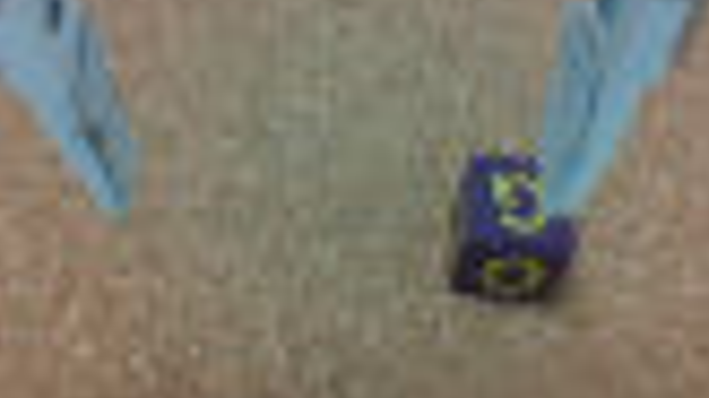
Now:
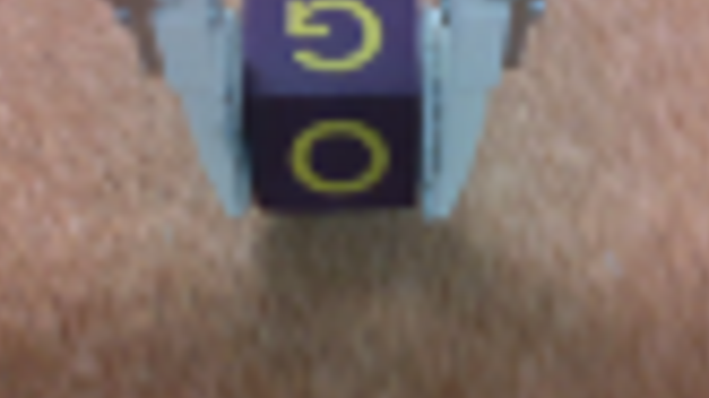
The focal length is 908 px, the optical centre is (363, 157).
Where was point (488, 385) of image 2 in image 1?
[604, 318]
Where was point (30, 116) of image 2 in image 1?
[270, 178]
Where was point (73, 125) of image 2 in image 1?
[301, 181]
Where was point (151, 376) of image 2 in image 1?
[417, 341]
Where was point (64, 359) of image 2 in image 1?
[364, 338]
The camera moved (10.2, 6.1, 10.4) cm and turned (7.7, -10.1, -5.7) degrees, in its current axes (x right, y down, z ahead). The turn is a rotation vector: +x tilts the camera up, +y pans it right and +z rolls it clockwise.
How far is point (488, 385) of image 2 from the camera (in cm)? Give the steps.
In image 1: (604, 318)
Lens distortion: small
With the camera's turn undone = (604, 318) rotated by (-7.7, 10.1, 5.7) degrees = (773, 498)
Shift in x = 773 − 488 = 285 px
Pixels from centre = 773 − 363 = 410 px
Depth = (focal length × move right − pixels from centre × move ahead) ÷ shift = (908 × 10.2 − 410 × 10.4) ÷ 285 = (9261.6 − 4264) ÷ 285 = 4997.6 ÷ 285 = 17.5 cm
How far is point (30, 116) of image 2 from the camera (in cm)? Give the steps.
In image 1: (270, 178)
Lens distortion: small
With the camera's turn undone = (270, 178) rotated by (-7.7, 10.1, 5.7) degrees = (423, 300)
Shift in x = 423 − 30 = 393 px
Pixels from centre = 423 − 363 = 60 px
Depth = (focal length × move right − pixels from centre × move ahead) ÷ shift = (908 × 10.2 − 60 × 10.4) ÷ 393 = (9261.6 − 624) ÷ 393 = 8637.6 ÷ 393 = 22.0 cm
